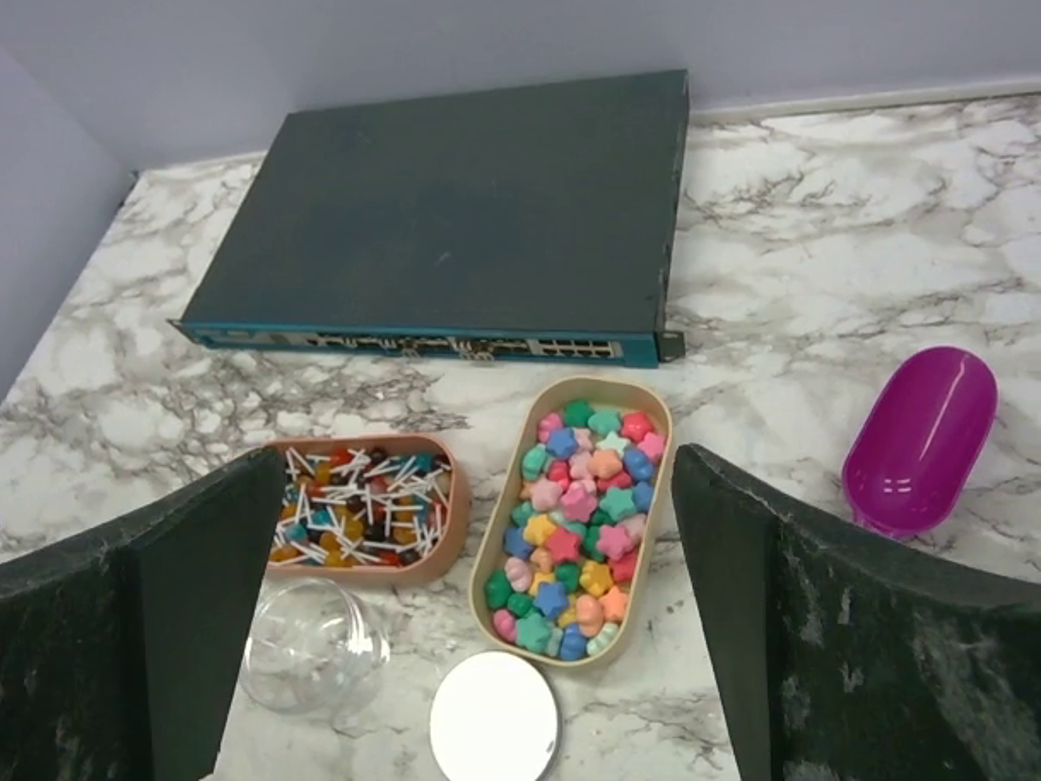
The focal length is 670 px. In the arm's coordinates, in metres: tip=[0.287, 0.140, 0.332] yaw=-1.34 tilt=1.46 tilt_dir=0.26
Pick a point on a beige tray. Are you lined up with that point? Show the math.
Beige tray: pixel (599, 392)
Going straight down, the gripper lands at: (645, 686)
Gap right in the image ~ -0.005 m
Gap up in the image ~ 0.191 m
Image right, in the arm's axes = (cos(yaw), sin(yaw)) = (cos(-1.34), sin(-1.34)) = (0.229, -0.973)
Image up, in the arm's axes = (-sin(yaw), cos(yaw)) = (0.973, 0.229)
Move = gap right * image right + gap up * image up = -0.005 * (0.229, -0.973) + 0.191 * (0.973, 0.229) = (0.185, 0.049) m
New position = tip + move = (0.287, 0.140) + (0.185, 0.049) = (0.472, 0.189) m
Length of the move = sqrt(0.185**2 + 0.049**2) = 0.191 m
Lined up (within 0.02 m)? 0.191 >= 0.02, so no
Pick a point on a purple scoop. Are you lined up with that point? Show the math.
Purple scoop: pixel (917, 446)
Going straight down, the gripper lands at: (645, 686)
Gap right in the image ~ 0.176 m
Gap up in the image ~ 0.110 m
Image right, in the arm's axes = (cos(yaw), sin(yaw)) = (cos(-1.34), sin(-1.34)) = (0.229, -0.973)
Image up, in the arm's axes = (-sin(yaw), cos(yaw)) = (0.973, 0.229)
Move = gap right * image right + gap up * image up = 0.176 * (0.229, -0.973) + 0.110 * (0.973, 0.229) = (0.147, -0.146) m
New position = tip + move = (0.287, 0.140) + (0.147, -0.146) = (0.434, -0.006) m
Length of the move = sqrt(0.147**2 + (-0.146)**2) = 0.207 m
Lined up (within 0.02 m)? 0.207 >= 0.02, so no
